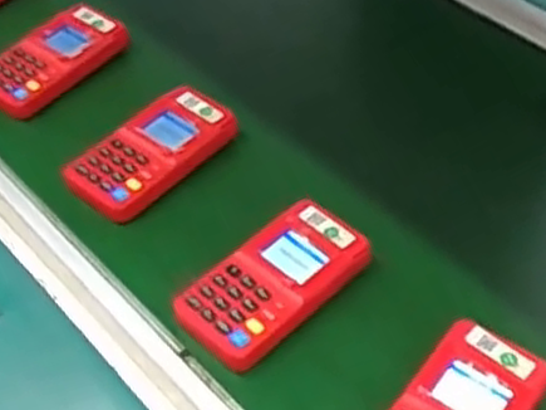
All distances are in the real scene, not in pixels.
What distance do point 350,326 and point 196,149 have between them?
176mm

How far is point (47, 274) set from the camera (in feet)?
1.938

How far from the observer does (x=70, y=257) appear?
588 millimetres

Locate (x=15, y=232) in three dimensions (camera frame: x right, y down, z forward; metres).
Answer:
(-0.176, 0.019, 0.618)

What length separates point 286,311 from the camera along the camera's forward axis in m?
0.547

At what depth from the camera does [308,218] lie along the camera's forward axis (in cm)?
59.2

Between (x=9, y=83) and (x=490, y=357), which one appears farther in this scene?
(x=9, y=83)

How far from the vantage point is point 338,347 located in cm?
55.3

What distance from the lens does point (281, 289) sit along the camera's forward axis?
21.82 inches

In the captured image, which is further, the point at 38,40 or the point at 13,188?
the point at 38,40

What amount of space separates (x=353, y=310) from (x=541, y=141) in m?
0.227

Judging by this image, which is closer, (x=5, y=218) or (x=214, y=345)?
(x=214, y=345)

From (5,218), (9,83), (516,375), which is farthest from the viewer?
(9,83)

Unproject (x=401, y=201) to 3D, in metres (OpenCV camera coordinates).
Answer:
(0.100, -0.002, 0.708)

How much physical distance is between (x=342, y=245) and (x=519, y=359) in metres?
0.129

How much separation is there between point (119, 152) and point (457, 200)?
0.257m

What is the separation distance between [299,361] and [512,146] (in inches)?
10.69

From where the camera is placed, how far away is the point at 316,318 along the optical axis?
559mm

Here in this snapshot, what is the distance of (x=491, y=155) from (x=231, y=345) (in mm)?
292

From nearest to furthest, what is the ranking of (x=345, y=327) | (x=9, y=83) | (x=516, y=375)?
1. (x=516, y=375)
2. (x=345, y=327)
3. (x=9, y=83)

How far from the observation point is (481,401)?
19.71 inches

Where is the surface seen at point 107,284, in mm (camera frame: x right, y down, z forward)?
(-105, 51, 573)

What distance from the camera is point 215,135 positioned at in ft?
2.143
